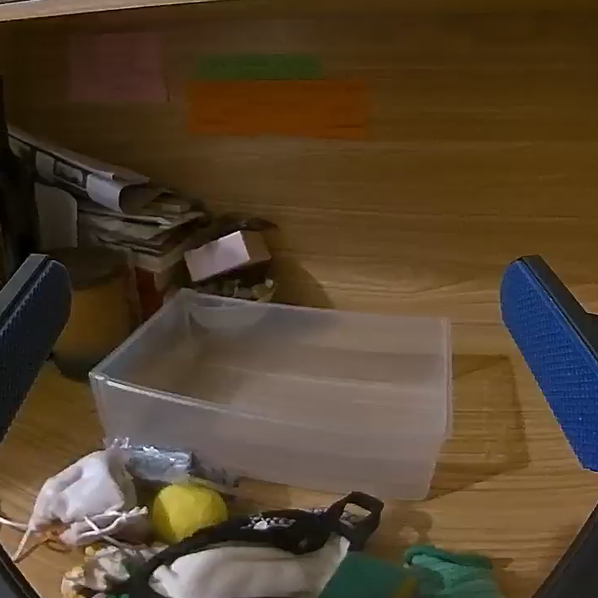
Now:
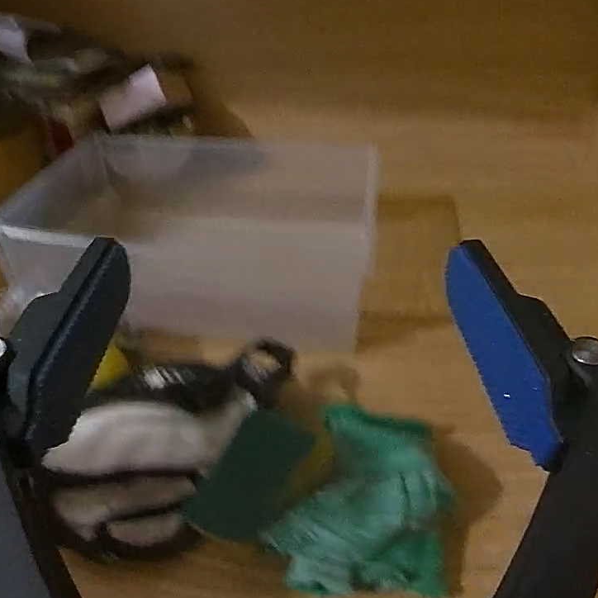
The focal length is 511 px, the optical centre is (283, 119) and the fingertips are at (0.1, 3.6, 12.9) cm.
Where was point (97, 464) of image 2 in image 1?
[208, 594]
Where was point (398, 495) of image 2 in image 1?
out of view
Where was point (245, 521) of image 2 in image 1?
out of view
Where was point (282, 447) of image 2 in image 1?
[374, 582]
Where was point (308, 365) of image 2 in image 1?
[388, 511]
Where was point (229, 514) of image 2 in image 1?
out of view
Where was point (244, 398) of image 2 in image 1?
[339, 542]
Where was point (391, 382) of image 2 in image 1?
[457, 524]
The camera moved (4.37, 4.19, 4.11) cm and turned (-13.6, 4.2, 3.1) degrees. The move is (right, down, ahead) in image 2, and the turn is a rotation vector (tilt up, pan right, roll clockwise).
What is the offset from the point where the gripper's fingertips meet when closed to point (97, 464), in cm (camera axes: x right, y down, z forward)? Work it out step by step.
Same point in image 1: (208, 594)
Lens distortion: too large to triangulate
Estimated depth ≈ 18.1 cm
Right of the camera ≈ -8.4 cm
Down from the camera ≈ 15.7 cm
Offset = (right, down, depth) - fingertips = (-8.4, 15.7, 18.1) - (0.1, 3.6, 12.9) = (-8.5, 12.1, 5.2) cm
Would closing now pinch that exact spot? no
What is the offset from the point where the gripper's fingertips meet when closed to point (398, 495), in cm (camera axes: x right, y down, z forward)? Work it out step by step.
Same point in image 1: out of view, so can't triangulate
Estimated depth ≈ 15.9 cm
Right of the camera ≈ 4.6 cm
Down from the camera ≈ 15.0 cm
Offset = (right, down, depth) - fingertips = (4.6, 15.0, 15.9) - (0.1, 3.6, 12.9) = (4.5, 11.4, 3.0) cm
Would closing now pinch that exact spot? no
